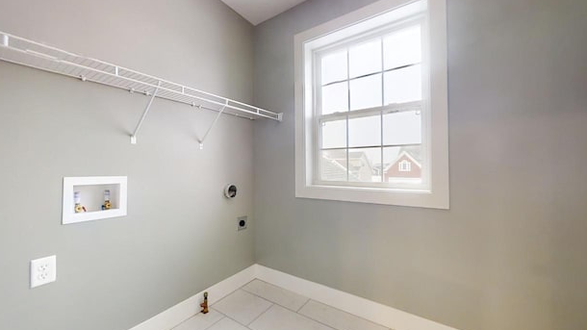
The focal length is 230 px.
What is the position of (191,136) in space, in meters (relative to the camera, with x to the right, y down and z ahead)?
(-0.75, -0.21, 1.71)

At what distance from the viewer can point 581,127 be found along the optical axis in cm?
107

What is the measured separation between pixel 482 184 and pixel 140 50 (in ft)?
7.07

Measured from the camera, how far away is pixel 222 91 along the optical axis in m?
1.94

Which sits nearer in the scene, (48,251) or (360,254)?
(48,251)

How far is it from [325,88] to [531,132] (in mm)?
1354

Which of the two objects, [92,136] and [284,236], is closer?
[92,136]

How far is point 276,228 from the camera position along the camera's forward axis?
2103 mm

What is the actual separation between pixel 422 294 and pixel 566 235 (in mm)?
778

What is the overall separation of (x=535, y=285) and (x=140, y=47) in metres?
2.56

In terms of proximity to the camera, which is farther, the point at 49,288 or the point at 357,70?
the point at 357,70

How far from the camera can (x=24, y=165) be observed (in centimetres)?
105

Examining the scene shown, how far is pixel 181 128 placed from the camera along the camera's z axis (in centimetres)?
165

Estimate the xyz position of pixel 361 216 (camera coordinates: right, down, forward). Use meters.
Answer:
(0.49, 0.37, 1.68)

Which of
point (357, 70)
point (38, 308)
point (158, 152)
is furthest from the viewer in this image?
point (357, 70)

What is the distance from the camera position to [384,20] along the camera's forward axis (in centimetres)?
165

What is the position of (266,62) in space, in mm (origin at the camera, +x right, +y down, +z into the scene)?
(-253, -962, 2161)

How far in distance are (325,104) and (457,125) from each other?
0.99 metres

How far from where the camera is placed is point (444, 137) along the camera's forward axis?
1.38 metres

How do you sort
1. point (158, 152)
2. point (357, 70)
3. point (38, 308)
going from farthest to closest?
point (357, 70)
point (158, 152)
point (38, 308)

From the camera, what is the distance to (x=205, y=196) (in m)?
1.82

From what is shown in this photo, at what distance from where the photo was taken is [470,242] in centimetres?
132

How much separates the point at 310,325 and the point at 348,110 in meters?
1.59
